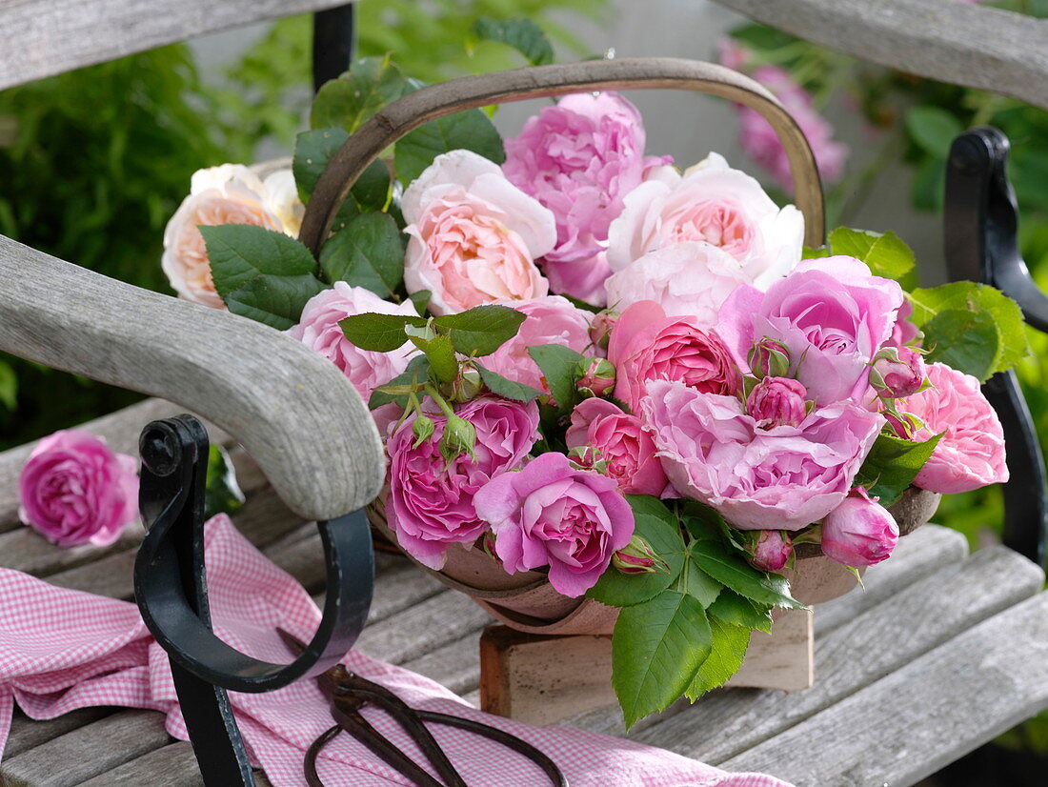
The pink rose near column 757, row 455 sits twenty-nine inches from the camera.
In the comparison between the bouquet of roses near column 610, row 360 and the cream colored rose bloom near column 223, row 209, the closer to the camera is the bouquet of roses.
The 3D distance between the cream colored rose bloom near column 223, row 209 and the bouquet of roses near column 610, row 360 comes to ten inches.
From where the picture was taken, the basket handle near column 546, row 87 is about thirty-two inches away.
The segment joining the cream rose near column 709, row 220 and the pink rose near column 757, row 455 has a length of six inches.
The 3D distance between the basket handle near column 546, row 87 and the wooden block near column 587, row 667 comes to eleven inches.
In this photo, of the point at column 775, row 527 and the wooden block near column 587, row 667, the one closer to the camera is the point at column 775, row 527.
